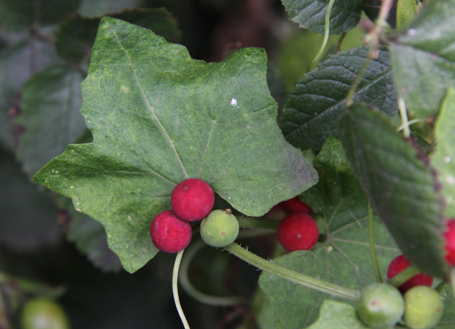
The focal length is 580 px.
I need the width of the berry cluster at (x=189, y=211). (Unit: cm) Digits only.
1.5
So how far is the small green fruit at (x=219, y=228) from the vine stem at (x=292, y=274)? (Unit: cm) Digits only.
1.5
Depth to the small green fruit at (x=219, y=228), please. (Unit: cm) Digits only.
10.3
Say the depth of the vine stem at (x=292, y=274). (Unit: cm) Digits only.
10.3
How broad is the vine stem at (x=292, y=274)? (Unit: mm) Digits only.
2
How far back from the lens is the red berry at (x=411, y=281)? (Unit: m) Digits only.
0.097
